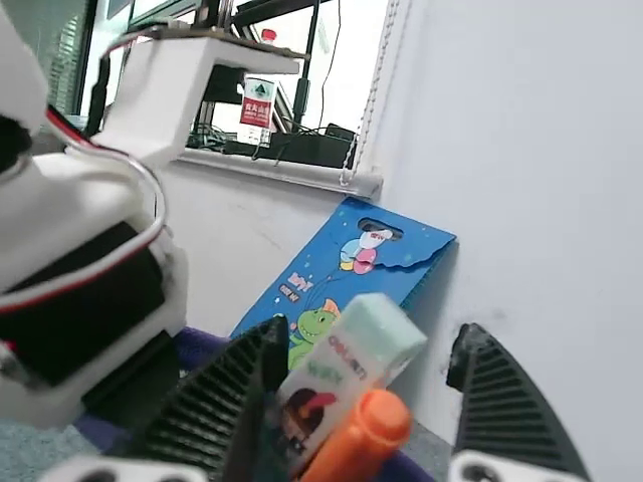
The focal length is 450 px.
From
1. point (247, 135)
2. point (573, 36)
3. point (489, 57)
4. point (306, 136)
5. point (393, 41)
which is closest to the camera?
point (573, 36)

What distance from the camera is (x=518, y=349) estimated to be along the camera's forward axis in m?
0.438

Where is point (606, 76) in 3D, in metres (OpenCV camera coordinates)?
(0.259, -0.156, 0.429)

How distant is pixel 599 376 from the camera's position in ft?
1.266

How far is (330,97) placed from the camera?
1059 mm

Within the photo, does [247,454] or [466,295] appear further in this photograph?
[466,295]

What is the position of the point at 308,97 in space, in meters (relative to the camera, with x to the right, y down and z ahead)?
(-0.054, -0.338, 1.064)

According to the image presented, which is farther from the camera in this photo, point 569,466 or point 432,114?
point 432,114

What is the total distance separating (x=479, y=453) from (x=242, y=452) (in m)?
0.044

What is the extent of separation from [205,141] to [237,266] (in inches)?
18.75

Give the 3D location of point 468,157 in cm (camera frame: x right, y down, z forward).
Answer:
(15.7, -9.7, 52.2)

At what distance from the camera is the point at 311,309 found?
503 mm

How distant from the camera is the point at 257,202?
0.777 metres

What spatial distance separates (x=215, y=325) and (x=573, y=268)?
58.4cm

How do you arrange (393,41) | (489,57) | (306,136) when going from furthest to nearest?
1. (306,136)
2. (393,41)
3. (489,57)

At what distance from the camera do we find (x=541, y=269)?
1.438 ft

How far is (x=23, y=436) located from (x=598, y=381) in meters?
0.476

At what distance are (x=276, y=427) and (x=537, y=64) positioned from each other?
0.490 meters

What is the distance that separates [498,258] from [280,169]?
15.49 inches

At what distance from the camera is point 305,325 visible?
1.617 feet

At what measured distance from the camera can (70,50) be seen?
2.471m

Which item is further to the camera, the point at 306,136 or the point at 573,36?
the point at 306,136

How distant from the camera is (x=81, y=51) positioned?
2.508m
